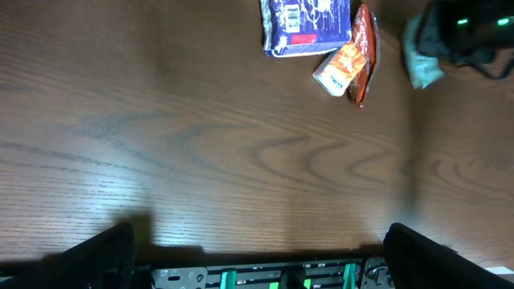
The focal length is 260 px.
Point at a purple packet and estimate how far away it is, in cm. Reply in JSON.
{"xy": [307, 24], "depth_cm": 34.7}
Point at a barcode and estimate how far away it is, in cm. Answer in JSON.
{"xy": [291, 12], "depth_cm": 33.7}
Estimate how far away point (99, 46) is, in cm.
30.2
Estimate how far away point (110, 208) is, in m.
0.328
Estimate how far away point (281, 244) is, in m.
0.441
